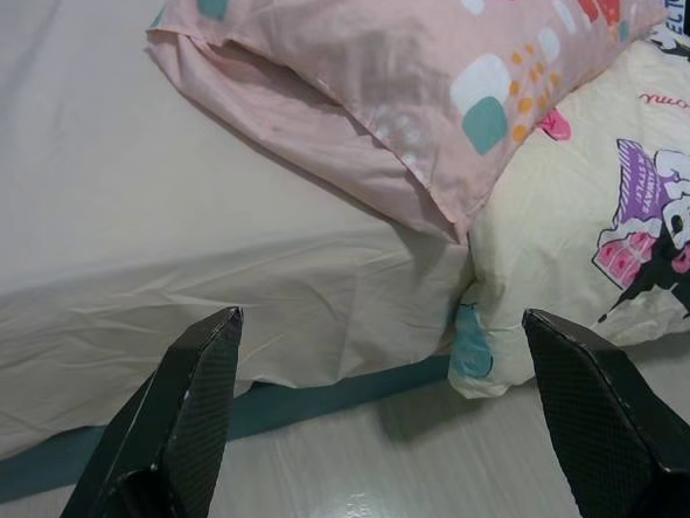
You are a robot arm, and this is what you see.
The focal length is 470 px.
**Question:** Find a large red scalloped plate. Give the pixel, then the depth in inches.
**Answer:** This image doesn't seem to have a large red scalloped plate in it.

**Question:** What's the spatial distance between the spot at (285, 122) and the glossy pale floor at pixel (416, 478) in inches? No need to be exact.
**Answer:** 24 inches

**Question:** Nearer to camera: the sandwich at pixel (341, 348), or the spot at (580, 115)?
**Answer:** This image doesn't seem to have a sandwich in it.

